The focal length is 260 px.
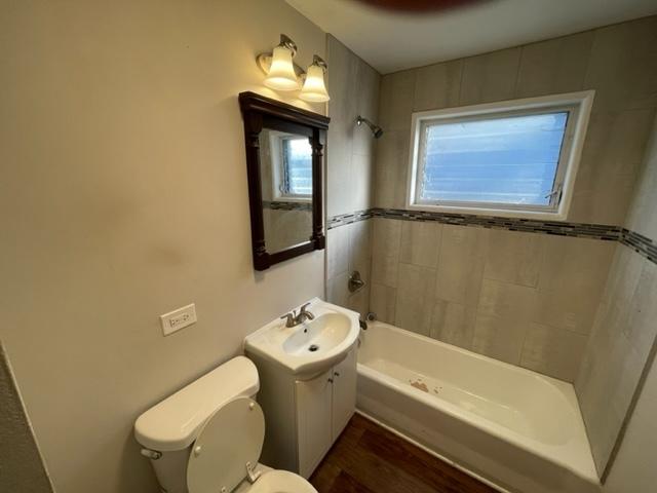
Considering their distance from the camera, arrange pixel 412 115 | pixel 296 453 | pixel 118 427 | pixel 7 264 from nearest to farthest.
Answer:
1. pixel 7 264
2. pixel 118 427
3. pixel 296 453
4. pixel 412 115

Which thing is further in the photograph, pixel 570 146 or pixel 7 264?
pixel 570 146

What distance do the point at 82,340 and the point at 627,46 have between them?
273 cm

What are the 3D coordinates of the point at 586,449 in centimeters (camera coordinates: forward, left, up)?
(137, -134, -105)

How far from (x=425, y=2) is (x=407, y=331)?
2284 millimetres

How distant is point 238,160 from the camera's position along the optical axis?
1.17 metres

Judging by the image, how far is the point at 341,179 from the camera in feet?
6.08

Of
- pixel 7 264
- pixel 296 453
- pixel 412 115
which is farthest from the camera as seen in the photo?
pixel 412 115

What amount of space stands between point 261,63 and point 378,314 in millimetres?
2180

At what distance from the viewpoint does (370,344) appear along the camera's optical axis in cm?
246

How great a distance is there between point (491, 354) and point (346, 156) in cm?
189

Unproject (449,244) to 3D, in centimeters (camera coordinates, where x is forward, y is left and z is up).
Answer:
(207, -95, 1)

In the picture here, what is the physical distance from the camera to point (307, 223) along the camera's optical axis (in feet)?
5.29

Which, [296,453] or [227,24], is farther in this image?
[296,453]

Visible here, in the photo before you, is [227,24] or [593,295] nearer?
[227,24]

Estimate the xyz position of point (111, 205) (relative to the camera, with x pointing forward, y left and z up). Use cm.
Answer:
(81, 67, 13)

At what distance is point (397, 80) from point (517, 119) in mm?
902

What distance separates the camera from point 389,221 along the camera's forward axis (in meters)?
2.30

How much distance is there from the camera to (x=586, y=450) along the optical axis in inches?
53.6

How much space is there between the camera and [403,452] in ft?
5.42

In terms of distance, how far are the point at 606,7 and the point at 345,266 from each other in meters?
1.95

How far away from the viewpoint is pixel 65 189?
72 centimetres

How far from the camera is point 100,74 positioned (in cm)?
75
